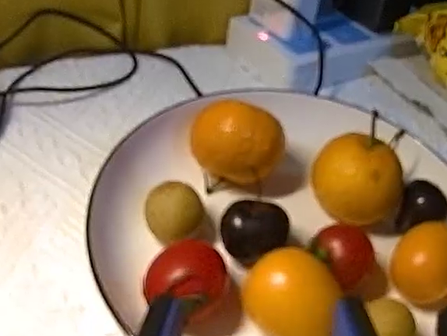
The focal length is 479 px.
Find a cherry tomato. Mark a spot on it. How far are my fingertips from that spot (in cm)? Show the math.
Where the fingertips would meet: pixel (252, 318), depth ≈ 13.1 cm
Cherry tomato: pixel (185, 276), depth ≈ 16.2 cm
Ahead = object depth - fingertip depth = 16.2 - 13.1 = 3.1 cm
Right of the fingertips ≈ -2.3 cm
Down from the fingertips ≈ -0.6 cm
Total distance = √(ahead² + right² + down²) = √(3.1² + (-2.3)² + (-0.6)²) = 3.9 cm
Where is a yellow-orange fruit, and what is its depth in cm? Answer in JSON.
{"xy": [290, 297], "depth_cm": 16.0}
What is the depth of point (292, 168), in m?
0.242
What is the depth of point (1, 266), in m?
0.182
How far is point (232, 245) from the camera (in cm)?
18.7
